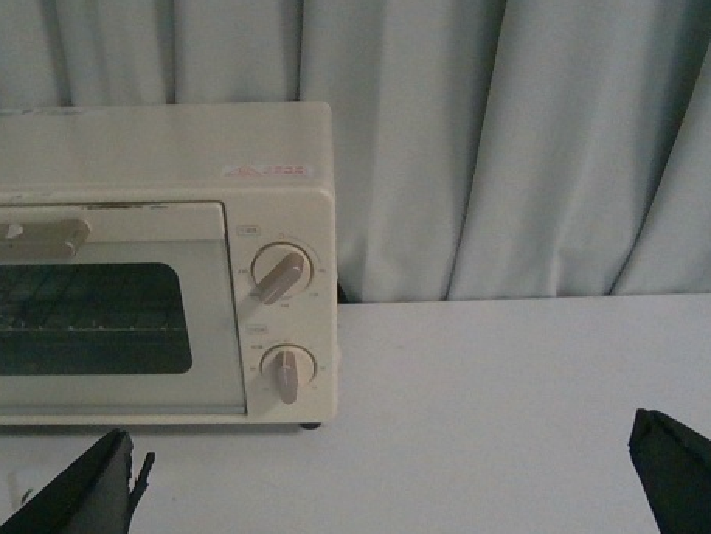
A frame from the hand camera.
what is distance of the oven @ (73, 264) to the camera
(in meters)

0.366m

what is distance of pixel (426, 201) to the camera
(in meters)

0.564m

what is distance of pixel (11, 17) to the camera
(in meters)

0.462m

